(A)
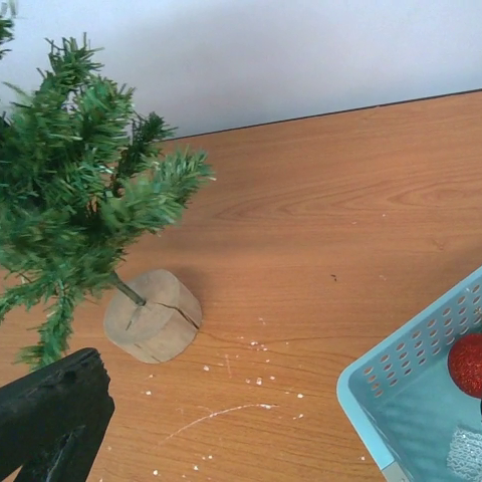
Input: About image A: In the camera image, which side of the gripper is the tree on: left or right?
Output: left
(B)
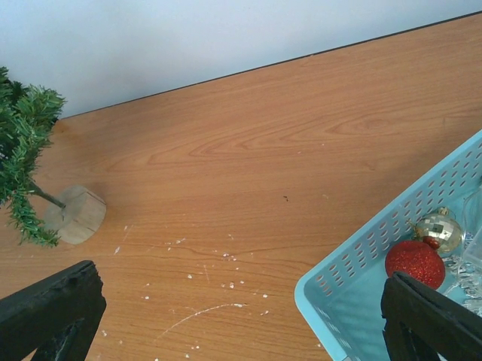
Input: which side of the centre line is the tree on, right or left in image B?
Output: left
